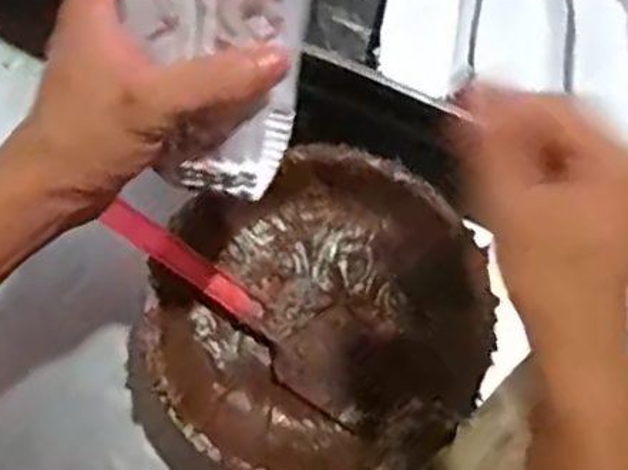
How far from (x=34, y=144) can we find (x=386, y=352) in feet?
0.873

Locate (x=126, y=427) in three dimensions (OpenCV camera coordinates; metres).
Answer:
(-0.122, 0.124, 0.539)

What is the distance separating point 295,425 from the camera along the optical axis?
50.7cm

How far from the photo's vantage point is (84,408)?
1.771ft

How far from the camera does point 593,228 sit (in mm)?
337

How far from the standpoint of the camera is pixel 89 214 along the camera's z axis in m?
0.360

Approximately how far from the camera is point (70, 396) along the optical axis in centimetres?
54.1

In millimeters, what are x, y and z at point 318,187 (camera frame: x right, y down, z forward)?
(2, -31, 528)

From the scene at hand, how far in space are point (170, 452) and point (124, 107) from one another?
11.25 inches

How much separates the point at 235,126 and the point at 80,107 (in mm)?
65

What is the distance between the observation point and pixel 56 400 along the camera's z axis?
1.774ft

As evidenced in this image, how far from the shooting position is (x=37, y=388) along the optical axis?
54.3 centimetres

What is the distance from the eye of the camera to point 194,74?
1.057ft

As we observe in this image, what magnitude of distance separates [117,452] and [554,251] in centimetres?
32.3

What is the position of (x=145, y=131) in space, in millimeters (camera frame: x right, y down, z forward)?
(-67, -42, 326)

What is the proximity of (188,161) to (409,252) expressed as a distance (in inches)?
8.13

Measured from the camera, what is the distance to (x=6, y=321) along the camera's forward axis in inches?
21.54

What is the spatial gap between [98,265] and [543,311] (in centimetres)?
31.9
